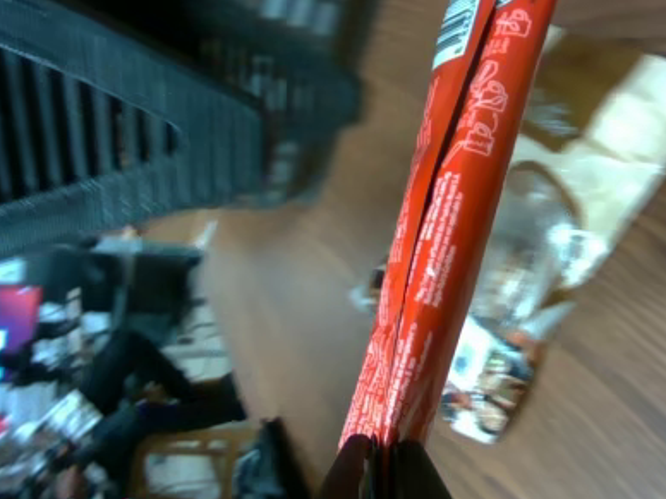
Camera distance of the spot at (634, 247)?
25.5 cm
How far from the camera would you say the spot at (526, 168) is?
28.9 cm
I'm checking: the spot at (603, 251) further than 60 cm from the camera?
no
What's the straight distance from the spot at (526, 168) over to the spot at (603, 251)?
5.9 cm
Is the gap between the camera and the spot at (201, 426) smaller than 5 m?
yes
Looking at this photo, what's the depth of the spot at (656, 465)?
23.3 cm
